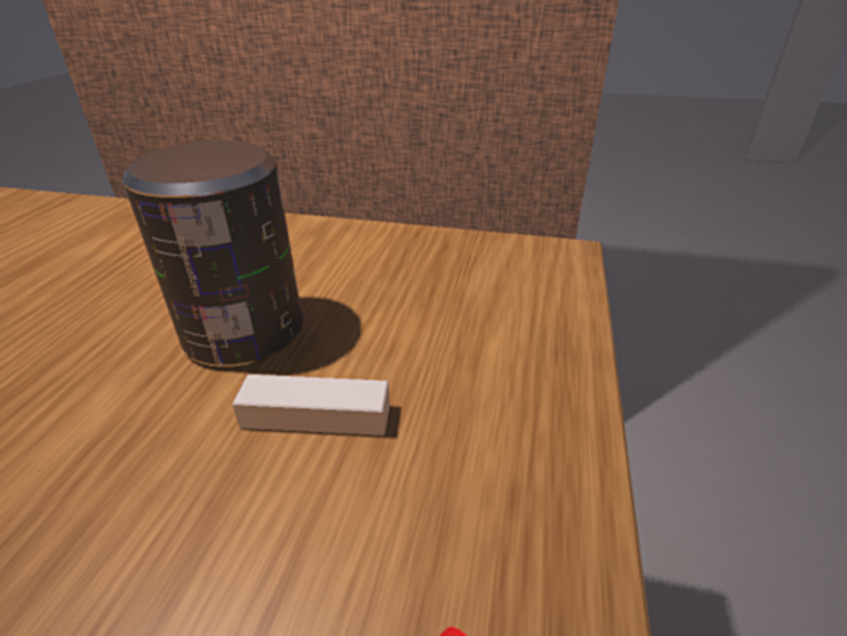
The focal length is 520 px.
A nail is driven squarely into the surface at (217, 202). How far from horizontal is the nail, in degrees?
about 0 degrees
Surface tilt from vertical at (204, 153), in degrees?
about 90 degrees
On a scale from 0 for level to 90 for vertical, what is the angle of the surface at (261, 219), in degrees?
about 90 degrees
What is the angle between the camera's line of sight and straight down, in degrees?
about 55 degrees
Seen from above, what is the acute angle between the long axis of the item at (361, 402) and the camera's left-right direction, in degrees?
about 4 degrees
